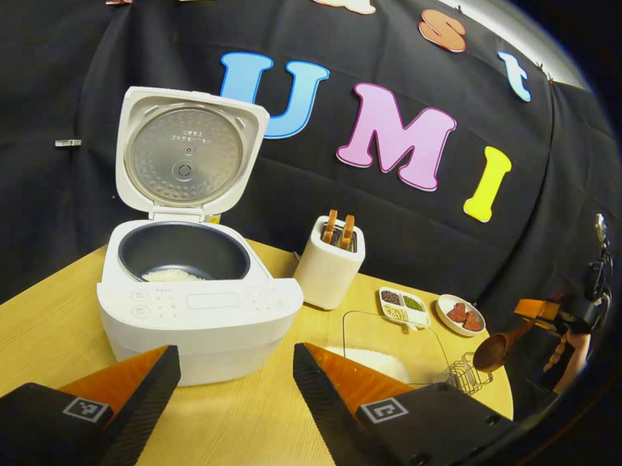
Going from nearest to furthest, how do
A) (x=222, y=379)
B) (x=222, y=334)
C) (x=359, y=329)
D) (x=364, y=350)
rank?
(x=222, y=334), (x=222, y=379), (x=364, y=350), (x=359, y=329)

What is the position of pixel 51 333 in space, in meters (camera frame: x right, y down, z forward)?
(-0.370, 0.185, 0.218)

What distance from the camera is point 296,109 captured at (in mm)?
671

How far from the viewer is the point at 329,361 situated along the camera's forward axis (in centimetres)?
12.3

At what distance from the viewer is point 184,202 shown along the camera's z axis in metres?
0.416

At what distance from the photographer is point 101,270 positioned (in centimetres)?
40.3

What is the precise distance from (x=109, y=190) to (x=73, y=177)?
0.157 m

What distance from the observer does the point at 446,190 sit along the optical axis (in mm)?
755

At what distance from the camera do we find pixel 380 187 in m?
0.752

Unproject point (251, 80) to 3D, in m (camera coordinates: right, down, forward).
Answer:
(-0.137, -0.506, 0.631)

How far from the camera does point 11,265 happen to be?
15.90 inches

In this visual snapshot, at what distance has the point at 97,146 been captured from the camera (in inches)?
24.30

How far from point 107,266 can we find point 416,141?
0.820 meters

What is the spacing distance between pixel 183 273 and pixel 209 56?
2.387ft

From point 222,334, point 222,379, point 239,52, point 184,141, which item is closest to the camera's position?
point 222,334

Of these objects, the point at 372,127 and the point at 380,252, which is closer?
the point at 372,127

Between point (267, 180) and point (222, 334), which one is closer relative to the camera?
point (222, 334)

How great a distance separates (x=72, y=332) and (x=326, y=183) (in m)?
0.723

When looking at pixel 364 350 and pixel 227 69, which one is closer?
pixel 364 350

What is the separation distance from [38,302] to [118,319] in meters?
0.308

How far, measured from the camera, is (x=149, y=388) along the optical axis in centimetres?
7.7

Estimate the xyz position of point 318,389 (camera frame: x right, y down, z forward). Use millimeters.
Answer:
(10, 81, 101)

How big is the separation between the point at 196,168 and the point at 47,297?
0.385 meters
